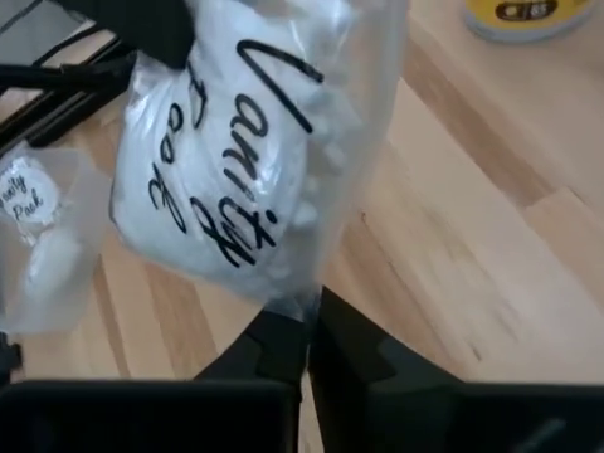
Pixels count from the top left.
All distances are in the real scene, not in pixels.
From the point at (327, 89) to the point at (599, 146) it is 31.9 cm.
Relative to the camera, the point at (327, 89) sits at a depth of 8.1 cm.
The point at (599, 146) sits 31.8 cm from the camera.
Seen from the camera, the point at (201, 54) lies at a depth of 8.7 cm.
